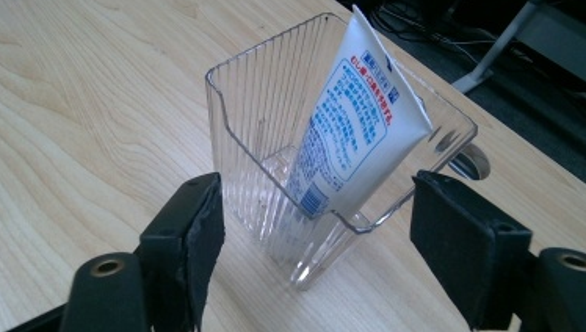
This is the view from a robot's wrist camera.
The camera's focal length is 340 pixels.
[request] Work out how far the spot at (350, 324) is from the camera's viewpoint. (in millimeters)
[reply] 215 mm
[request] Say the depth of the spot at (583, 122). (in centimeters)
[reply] 151.8 cm
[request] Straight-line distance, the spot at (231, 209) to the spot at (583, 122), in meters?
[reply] 1.864 m
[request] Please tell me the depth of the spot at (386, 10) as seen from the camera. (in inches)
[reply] 68.0 in
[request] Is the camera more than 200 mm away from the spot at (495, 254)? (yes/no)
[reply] no
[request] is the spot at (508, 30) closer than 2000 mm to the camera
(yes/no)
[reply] yes
